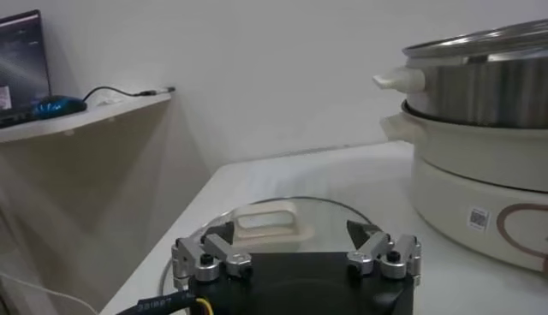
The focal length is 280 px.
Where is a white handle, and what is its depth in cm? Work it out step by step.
Pixel: (267, 219)
Edge pixels: (264, 203), (267, 236)
Size in pixels = √((267 − 264)² + (236 − 203)²) = 33 px
Physical size ≈ 4.1 cm
Distance = focal length × physical size ÷ size in pixels = 280 × 4.1 ÷ 33 = 34.8 cm
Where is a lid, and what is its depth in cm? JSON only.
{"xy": [526, 35], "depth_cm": 20.5}
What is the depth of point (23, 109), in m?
0.648
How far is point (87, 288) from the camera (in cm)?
100.3
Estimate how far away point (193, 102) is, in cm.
71.8
